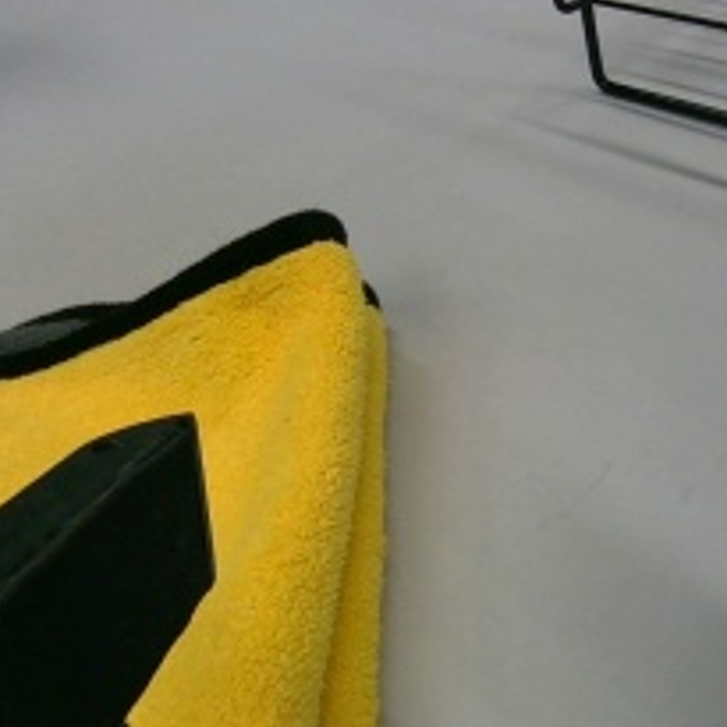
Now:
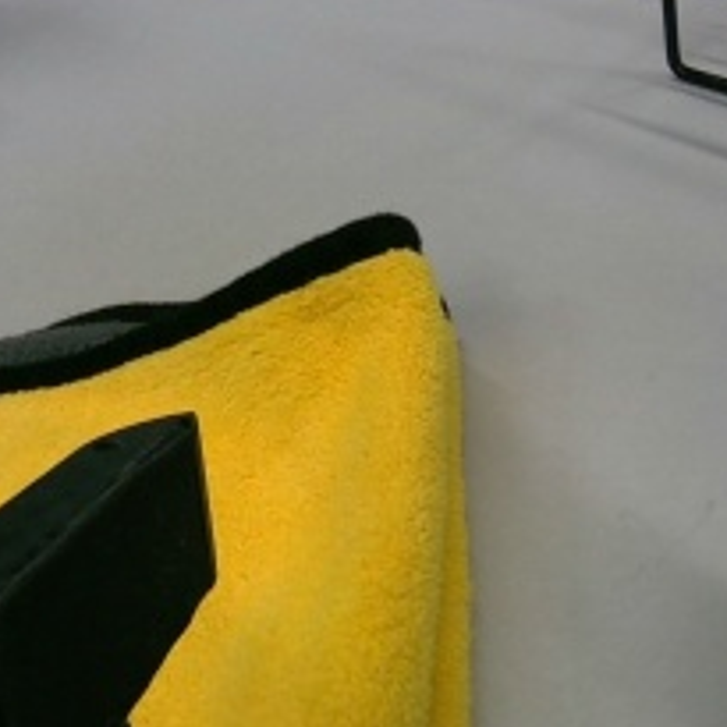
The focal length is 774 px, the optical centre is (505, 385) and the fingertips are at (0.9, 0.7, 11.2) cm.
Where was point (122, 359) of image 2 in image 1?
[77, 351]
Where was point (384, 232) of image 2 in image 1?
[310, 226]
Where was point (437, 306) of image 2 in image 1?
[359, 292]
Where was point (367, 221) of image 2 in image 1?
[294, 217]
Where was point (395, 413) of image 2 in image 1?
[314, 383]
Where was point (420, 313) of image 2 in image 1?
[341, 297]
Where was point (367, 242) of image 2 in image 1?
[294, 236]
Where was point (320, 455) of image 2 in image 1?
[251, 427]
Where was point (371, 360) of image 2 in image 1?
[297, 340]
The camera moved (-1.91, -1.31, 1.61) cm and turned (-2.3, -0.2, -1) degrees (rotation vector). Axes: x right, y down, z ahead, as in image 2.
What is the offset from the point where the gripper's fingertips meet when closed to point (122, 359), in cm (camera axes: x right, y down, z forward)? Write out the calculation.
Same point in image 1: (77, 351)
Lens distortion: small
Corrected for the turn = (77, 351) rotated by (2.3, 0.2, 1) degrees = (80, 312)
Shift in y = 312 - 359 = -47 px
Pixels from centre = 312 - 385 = -73 px
Depth = (focal length · move down - pixels from centre · move ahead) / shift = (774 · (-1.31) - (-73) · 1.61) / (-47) = (-1013.94 - (-117.53)) / (-47) = -896.41 / (-47) = 19.1 cm
Right of the camera = (x - centre x) · depth / focal length = (122 - 505) · 19.1 / 774 = -9.5 cm
Down from the camera = (y - centre y) · depth / focal length = (359 - 385) · 19.1 / 774 = -0.6 cm
Offset = (right, down, depth) - fingertips = (-9.5, -0.6, 19.1) - (0.9, 0.7, 11.2) = (-10.4, -1.3, 7.9) cm
Between the fingers? no
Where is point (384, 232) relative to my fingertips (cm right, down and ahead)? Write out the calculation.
Same point in image 1: (310, 226)
Lens distortion: small
Corrected for the turn = (310, 226) rotated by (2.3, 0.2, 1) degrees = (314, 190)
Shift in x = 314 - 384 = -70 px
Pixels from centre = 314 - 505 = -191 px
Depth = (focal length · move right - pixels from centre · move ahead) / shift = (774 · (-1.91) - (-191) · 1.61) / (-70) = (-1478.34 - (-307.51)) / (-70) = -1170.83 / (-70) = 16.7 cm
Right of the camera = (x - centre x) · depth / focal length = (384 - 505) · 16.7 / 774 = -2.6 cm
Down from the camera = (y - centre y) · depth / focal length = (232 - 385) · 16.7 / 774 = -3.3 cm
Offset = (right, down, depth) - fingertips = (-2.6, -3.3, 16.7) - (0.9, 0.7, 11.2) = (-3.5, -4.0, 5.5) cm
Between the fingers? no
